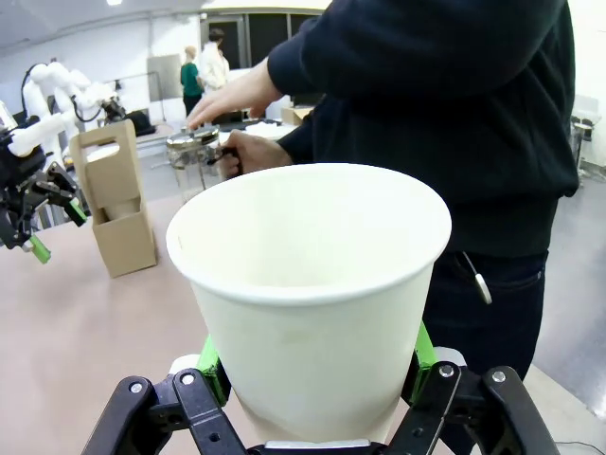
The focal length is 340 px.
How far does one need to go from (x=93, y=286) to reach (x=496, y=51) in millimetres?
585

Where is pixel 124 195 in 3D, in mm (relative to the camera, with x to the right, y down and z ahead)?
(-308, -69, 543)

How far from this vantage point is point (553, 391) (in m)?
1.078

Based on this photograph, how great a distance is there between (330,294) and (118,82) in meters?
6.495

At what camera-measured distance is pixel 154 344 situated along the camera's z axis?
14.20 inches

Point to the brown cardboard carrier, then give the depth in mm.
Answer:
(114, 204), 543 mm

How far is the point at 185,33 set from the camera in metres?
5.263

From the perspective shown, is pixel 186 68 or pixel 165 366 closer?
pixel 165 366

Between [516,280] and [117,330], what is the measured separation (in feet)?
1.517

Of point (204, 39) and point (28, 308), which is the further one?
point (204, 39)

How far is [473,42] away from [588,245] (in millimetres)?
3004

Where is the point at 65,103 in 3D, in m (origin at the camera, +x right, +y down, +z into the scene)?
(-1.747, -0.973, 1.996)

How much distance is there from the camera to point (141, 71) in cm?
516.2

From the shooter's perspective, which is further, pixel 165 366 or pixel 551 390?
pixel 551 390

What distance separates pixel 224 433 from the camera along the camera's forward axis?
7.4 centimetres

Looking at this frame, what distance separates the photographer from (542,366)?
124.7 centimetres

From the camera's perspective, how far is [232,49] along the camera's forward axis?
18.701 feet

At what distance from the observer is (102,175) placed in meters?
0.507
